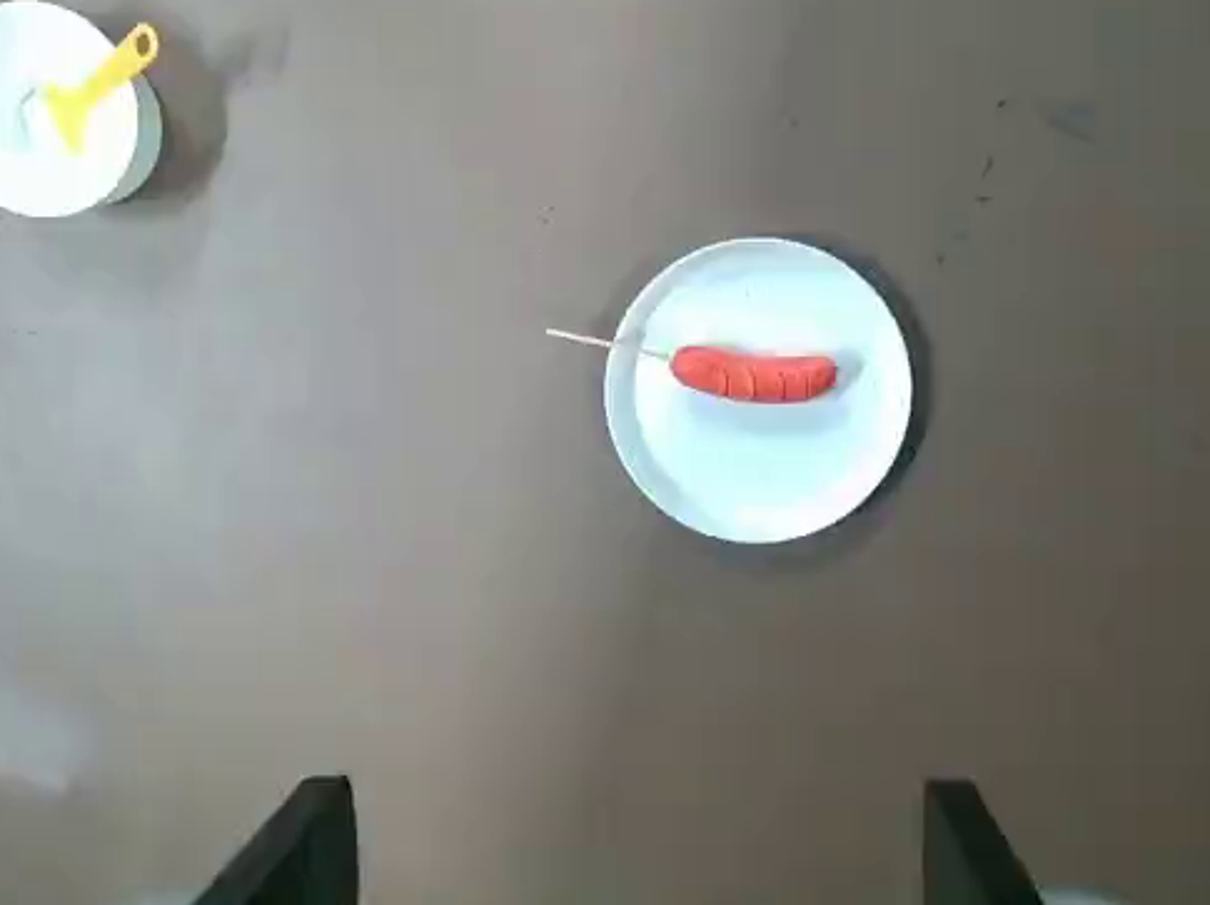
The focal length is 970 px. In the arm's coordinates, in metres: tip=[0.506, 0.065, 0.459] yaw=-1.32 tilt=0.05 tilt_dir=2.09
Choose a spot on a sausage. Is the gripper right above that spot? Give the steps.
Sausage: pixel (709, 370)
Where the gripper would land: (720, 445)
Offset right in the picture: about -0.005 m
Offset up in the picture: about 0.048 m
Picture right, in the arm's axes = (cos(yaw), sin(yaw)) = (cos(-1.32), sin(-1.32)) = (0.248, -0.969)
Picture up, in the arm's axes = (-sin(yaw), cos(yaw)) = (0.969, 0.248)
Move = offset right * picture right + offset up * picture up = -0.005 * (0.248, -0.969) + 0.048 * (0.969, 0.248) = (0.045, 0.017) m
New position = tip + move = (0.506, 0.065) + (0.045, 0.017) = (0.551, 0.082) m
Length of the move = sqrt(0.045^2 + 0.017^2) = 0.048 m
Lined up (within 0.02 m)? 0.048 >= 0.02, so no
